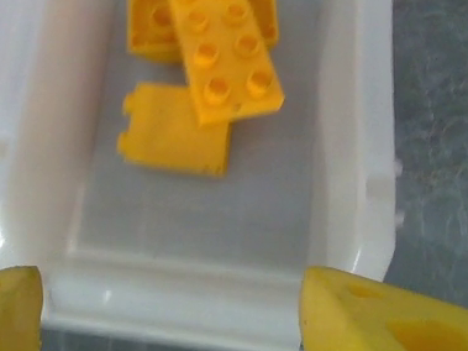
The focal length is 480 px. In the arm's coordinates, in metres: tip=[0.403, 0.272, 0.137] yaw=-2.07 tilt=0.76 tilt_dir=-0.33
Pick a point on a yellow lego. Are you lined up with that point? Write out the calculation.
Yellow lego: pixel (163, 137)
Going straight down, the gripper lands at: (208, 275)
Offset right in the image ~ -0.017 m
Offset up in the image ~ 0.050 m
Image right, in the arm's axes = (cos(yaw), sin(yaw)) = (cos(-2.07), sin(-2.07)) = (-0.479, -0.878)
Image up, in the arm's axes = (-sin(yaw), cos(yaw)) = (0.878, -0.479)
Move = offset right * image right + offset up * image up = -0.017 * (-0.479, -0.878) + 0.050 * (0.878, -0.479) = (0.052, -0.009) m
Target = tip + move = (0.403, 0.272) + (0.052, -0.009) = (0.455, 0.263) m
Length of the move = sqrt(0.052**2 + (-0.009)**2) = 0.053 m
Lined up (within 0.02 m)? 0.053 >= 0.02, so no
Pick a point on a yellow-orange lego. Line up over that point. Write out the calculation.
Yellow-orange lego: pixel (232, 78)
Going straight down, the gripper lands at: (208, 275)
Offset right in the image ~ 0.011 m
Offset up in the image ~ 0.070 m
Image right, in the arm's axes = (cos(yaw), sin(yaw)) = (cos(-2.07), sin(-2.07)) = (-0.479, -0.878)
Image up, in the arm's axes = (-sin(yaw), cos(yaw)) = (0.878, -0.479)
Move = offset right * image right + offset up * image up = 0.011 * (-0.479, -0.878) + 0.070 * (0.878, -0.479) = (0.056, -0.043) m
Target = tip + move = (0.403, 0.272) + (0.056, -0.043) = (0.459, 0.229) m
Length of the move = sqrt(0.056**2 + (-0.043)**2) = 0.071 m
Lined up before the move (within 0.02 m)? 0.071 >= 0.02, so no
